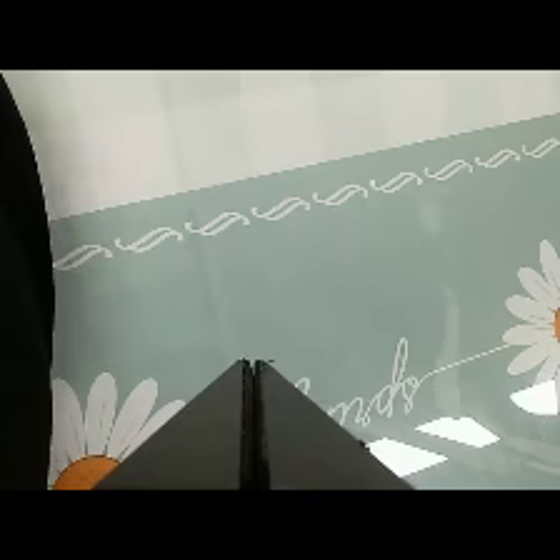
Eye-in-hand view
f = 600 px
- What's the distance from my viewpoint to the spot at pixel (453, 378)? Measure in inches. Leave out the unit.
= 14.2
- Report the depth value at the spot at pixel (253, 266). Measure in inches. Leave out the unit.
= 12.0
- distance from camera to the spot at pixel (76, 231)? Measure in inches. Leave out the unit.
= 10.8
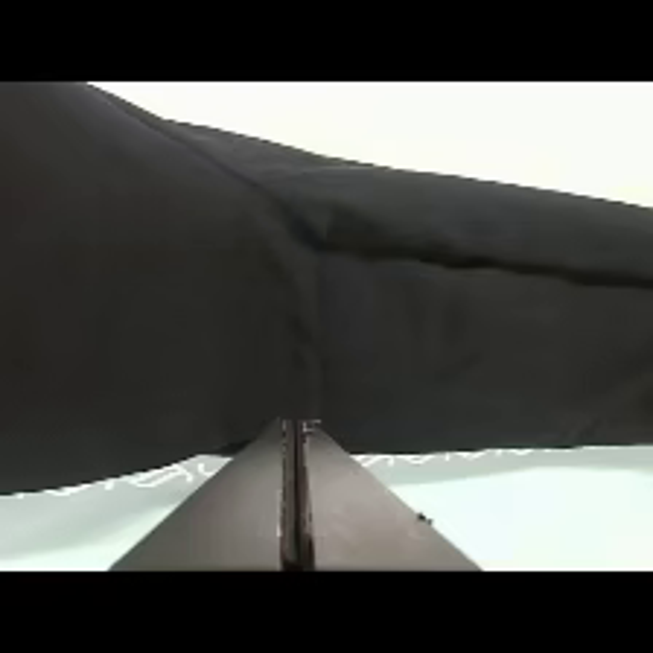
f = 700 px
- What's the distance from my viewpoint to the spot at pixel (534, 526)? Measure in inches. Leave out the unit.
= 15.3
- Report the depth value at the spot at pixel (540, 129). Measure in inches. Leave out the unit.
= 16.1
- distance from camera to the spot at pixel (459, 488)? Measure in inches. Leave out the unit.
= 14.5
